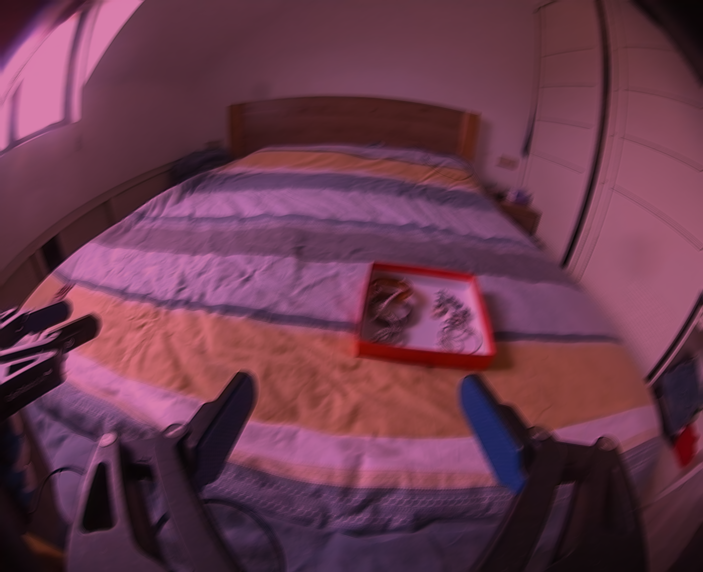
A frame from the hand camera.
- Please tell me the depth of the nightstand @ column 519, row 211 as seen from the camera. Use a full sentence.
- The nightstand @ column 519, row 211 sits 158 centimetres from the camera.
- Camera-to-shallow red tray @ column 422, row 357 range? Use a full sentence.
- The depth of the shallow red tray @ column 422, row 357 is 37 centimetres.
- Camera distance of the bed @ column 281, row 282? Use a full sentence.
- Along the camera's viewing axis, the bed @ column 281, row 282 is 51 centimetres out.
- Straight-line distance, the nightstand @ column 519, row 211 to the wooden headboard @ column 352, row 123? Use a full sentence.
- The estimated distance from the wooden headboard @ column 352, row 123 to the nightstand @ column 519, row 211 is 132 centimetres.
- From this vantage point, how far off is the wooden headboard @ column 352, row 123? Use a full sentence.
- The range from the camera to the wooden headboard @ column 352, row 123 is 162 centimetres.
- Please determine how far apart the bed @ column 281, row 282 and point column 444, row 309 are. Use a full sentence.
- In the real scene, the bed @ column 281, row 282 and point column 444, row 309 are separated by 31 centimetres, point to point.
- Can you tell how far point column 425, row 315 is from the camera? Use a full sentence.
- Looking through the camera, point column 425, row 315 is about 46 centimetres away.
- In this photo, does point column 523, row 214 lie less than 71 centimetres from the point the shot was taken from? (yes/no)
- No
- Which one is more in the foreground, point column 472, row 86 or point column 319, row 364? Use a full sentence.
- Looking at point column 472, row 86 and point column 319, row 364, what sits nearer the lens is point column 319, row 364.
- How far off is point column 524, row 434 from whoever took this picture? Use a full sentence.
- The estimated depth of point column 524, row 434 from the camera is 7 centimetres.
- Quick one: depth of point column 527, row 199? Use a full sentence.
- The scene depth at point column 527, row 199 is 166 centimetres.
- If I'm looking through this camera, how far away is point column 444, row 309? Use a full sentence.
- In this image, the depth of point column 444, row 309 is roughly 48 centimetres.
